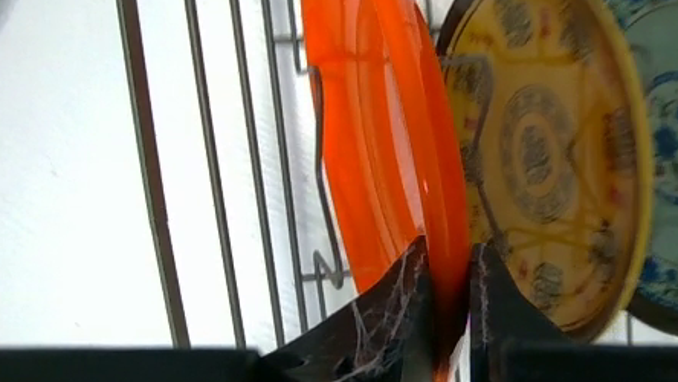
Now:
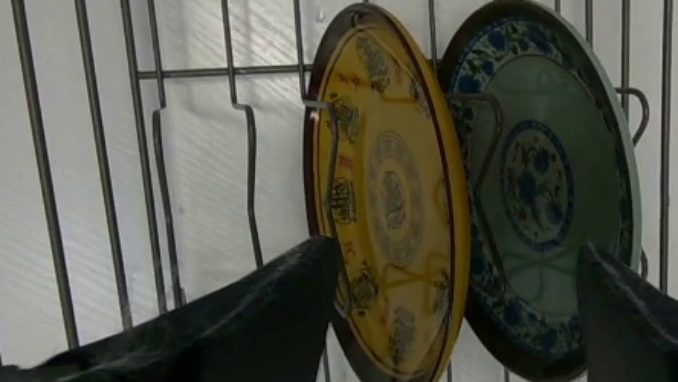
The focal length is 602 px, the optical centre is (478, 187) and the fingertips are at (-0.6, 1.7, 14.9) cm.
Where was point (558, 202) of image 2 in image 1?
out of view
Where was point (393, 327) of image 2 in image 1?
[534, 283]
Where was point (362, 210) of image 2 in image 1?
[493, 169]
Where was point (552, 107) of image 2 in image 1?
out of view
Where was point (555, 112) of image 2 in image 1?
out of view
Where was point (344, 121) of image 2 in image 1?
[471, 82]
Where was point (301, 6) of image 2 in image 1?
out of view
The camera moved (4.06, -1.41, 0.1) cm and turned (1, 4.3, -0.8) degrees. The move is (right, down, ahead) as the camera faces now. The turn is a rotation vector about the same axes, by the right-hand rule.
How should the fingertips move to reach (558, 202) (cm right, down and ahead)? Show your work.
Match in image 1: out of view, so can't triangulate
Depth by eye ≈ 20.9 cm
Right of the camera = (x − centre x) × depth ÷ focal length = (558 − 478) × 20.9 ÷ 602 = 2.8 cm
Down from the camera = (y − centre y) × depth ÷ focal length = (202 − 187) × 20.9 ÷ 602 = 0.5 cm
Offset = (right, down, depth) − fingertips = (2.8, 0.5, 20.9) − (-0.6, 1.7, 14.9) = (3.4, -1.2, 6.0) cm
Would closing now pinch that exact spot? no
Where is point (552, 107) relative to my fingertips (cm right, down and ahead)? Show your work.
Match in image 1: out of view, so can't triangulate
Depth by eye ≈ 20.3 cm
Right of the camera = (x − centre x) × depth ÷ focal length = (552 − 478) × 20.3 ÷ 602 = 2.5 cm
Down from the camera = (y − centre y) × depth ÷ focal length = (107 − 187) × 20.3 ÷ 602 = -2.7 cm
Offset = (right, down, depth) − fingertips = (2.5, -2.7, 20.3) − (-0.6, 1.7, 14.9) = (3.1, -4.4, 5.4) cm
Would closing now pinch that exact spot? no
